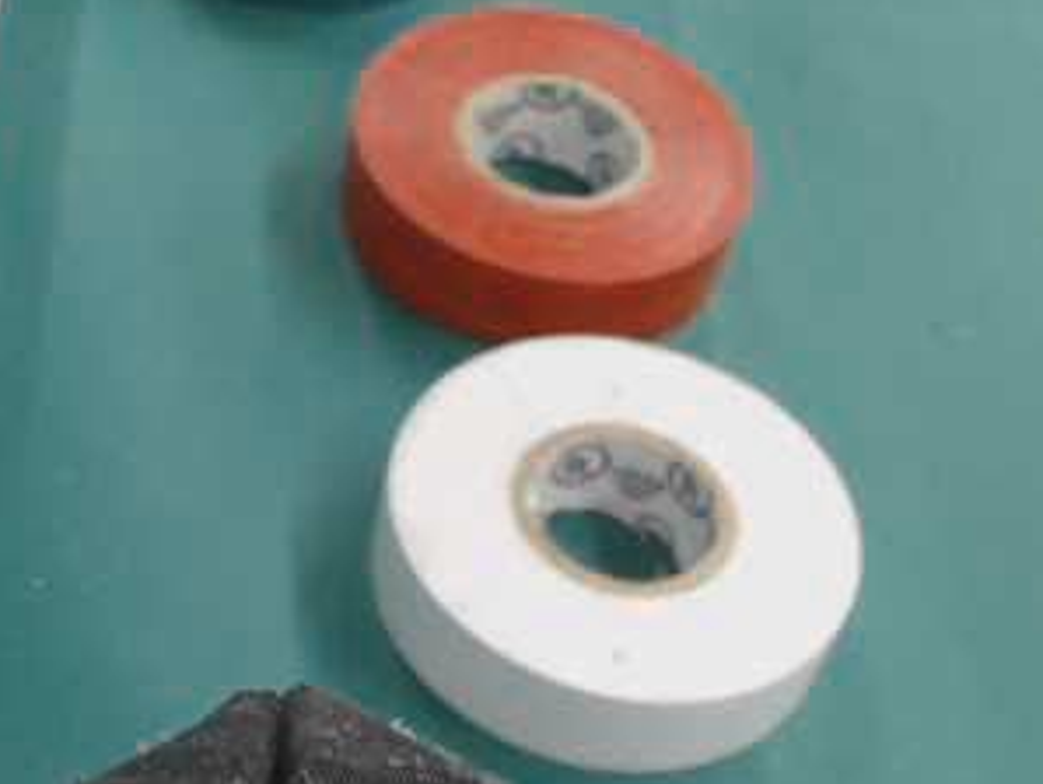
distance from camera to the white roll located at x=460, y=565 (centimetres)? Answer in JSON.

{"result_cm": 26.5}

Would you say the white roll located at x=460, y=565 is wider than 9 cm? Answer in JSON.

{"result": false}

